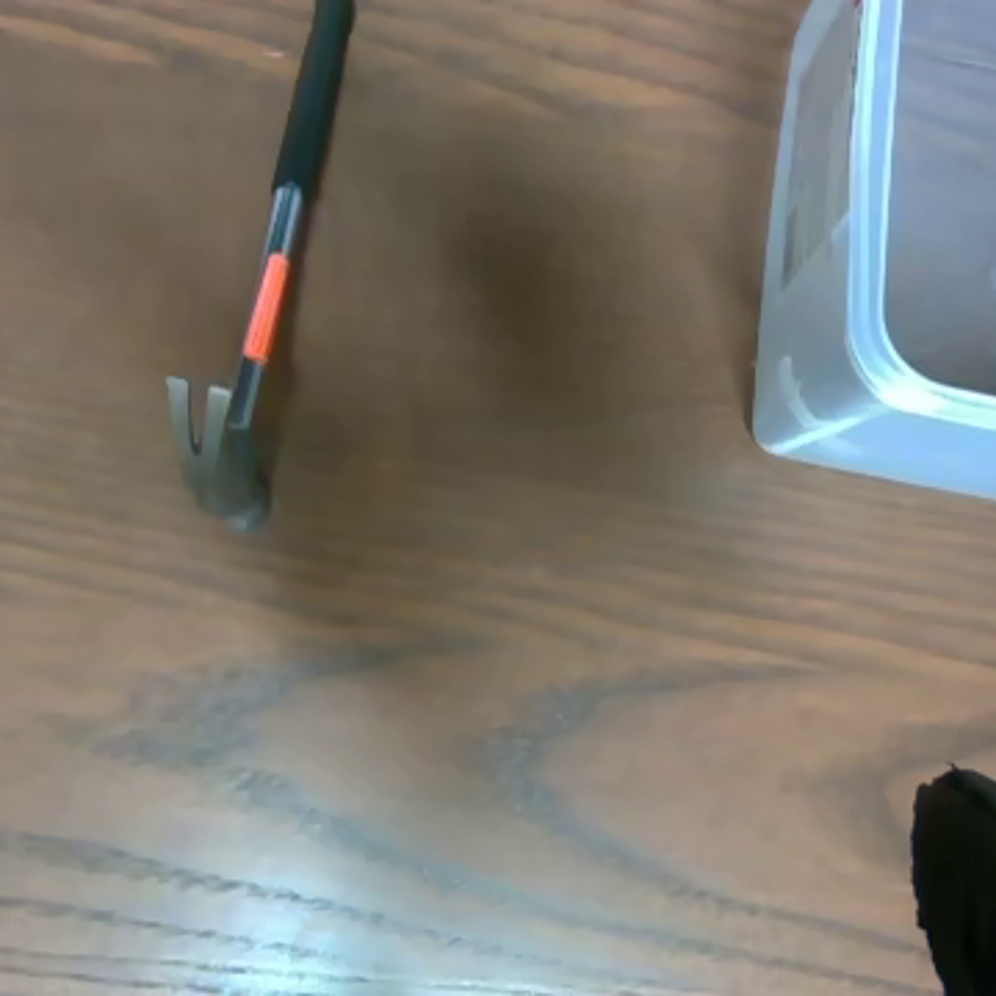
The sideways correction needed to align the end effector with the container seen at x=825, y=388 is 8.9 cm right.
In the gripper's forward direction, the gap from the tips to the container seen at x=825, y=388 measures 14.5 cm.
